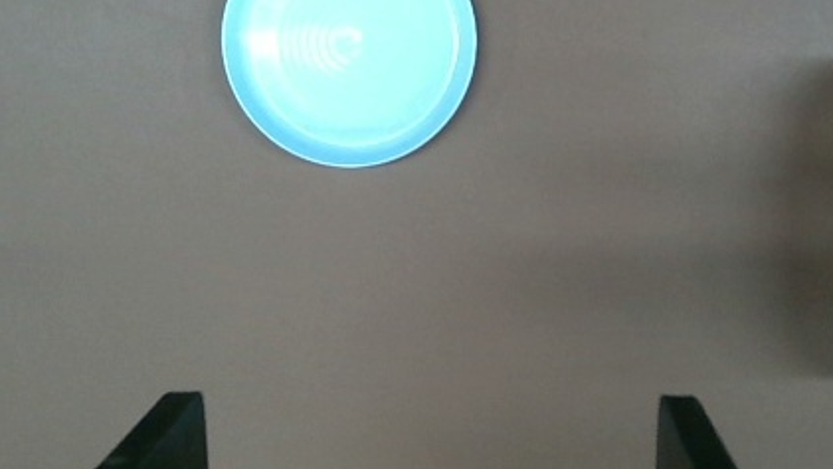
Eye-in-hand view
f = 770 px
The TCP reaches the blue plate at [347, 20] after a tool-frame translation of 9 centimetres to the left, 12 centimetres up and 42 centimetres forward.
